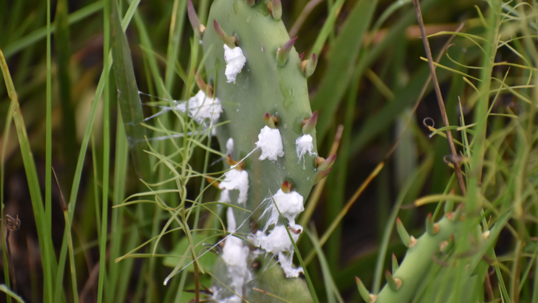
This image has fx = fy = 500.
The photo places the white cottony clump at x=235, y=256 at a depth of 22.3 cm.
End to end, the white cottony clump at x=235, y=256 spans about 3.8 cm.
